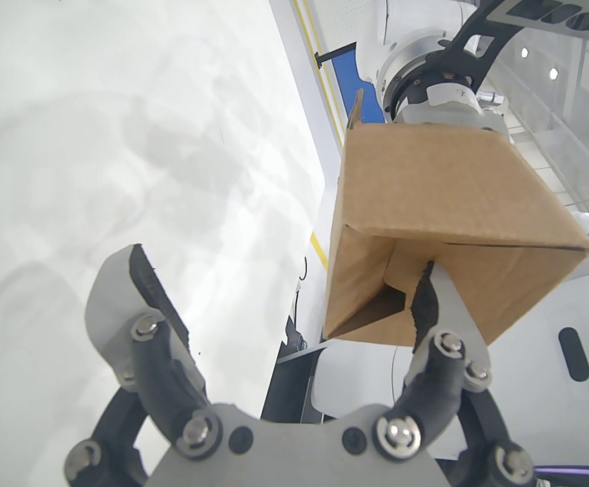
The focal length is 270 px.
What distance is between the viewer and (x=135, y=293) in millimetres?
84

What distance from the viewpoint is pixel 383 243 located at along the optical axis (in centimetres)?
9.2

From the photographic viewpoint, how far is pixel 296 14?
241.9 cm

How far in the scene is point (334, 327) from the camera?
137 mm

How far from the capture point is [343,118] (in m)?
3.077

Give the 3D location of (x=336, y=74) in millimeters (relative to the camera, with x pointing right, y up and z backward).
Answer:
(441, 1770, -2792)

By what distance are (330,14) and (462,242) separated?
3187 mm

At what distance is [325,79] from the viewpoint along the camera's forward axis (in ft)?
9.317

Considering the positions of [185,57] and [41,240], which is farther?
[185,57]

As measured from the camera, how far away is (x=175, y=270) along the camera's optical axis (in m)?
0.266

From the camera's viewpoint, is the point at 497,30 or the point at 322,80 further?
the point at 322,80

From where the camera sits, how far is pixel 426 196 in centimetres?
9.2

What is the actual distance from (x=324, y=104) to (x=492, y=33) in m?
3.057

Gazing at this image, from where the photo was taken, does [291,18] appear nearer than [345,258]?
No

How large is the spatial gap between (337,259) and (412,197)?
34 mm

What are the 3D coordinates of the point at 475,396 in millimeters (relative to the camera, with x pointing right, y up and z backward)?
(53, -44, -72)

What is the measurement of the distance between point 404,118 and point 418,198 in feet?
0.349
